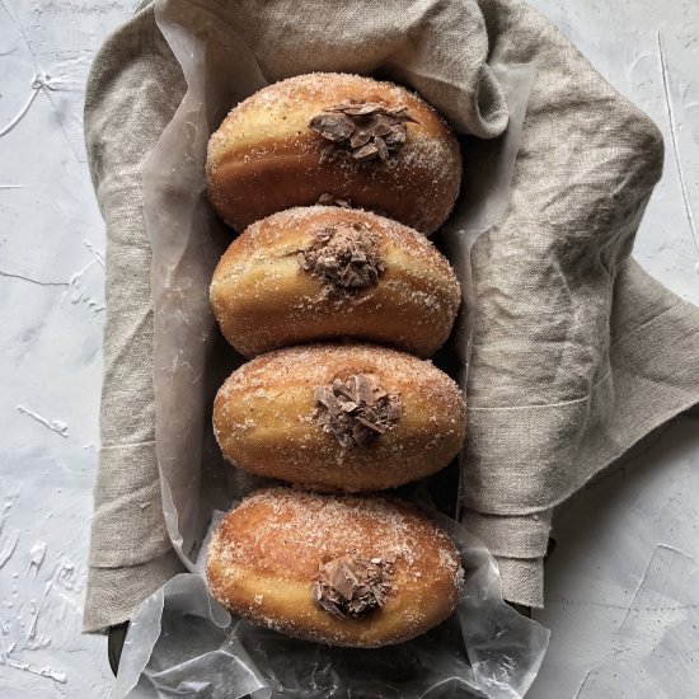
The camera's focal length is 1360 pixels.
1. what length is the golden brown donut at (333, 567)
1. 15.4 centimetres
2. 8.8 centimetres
2
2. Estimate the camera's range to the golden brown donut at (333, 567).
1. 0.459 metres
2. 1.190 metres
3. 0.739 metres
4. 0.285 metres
1
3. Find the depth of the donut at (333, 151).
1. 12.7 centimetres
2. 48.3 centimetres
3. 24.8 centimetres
2
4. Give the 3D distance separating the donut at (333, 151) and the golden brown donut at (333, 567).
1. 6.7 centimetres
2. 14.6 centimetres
2
